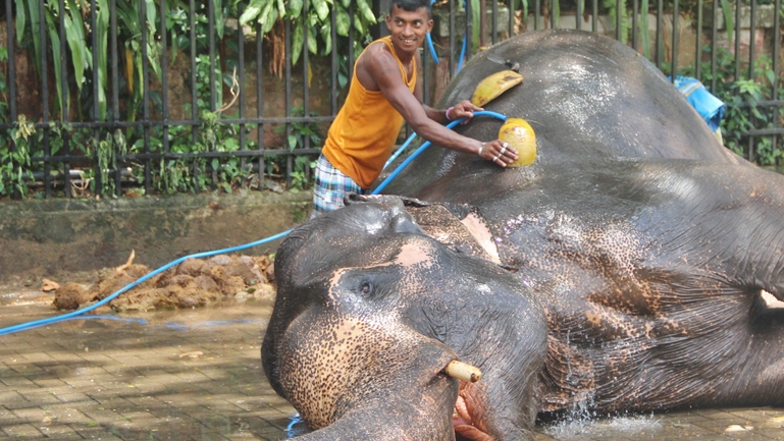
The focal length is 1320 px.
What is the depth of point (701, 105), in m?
6.910
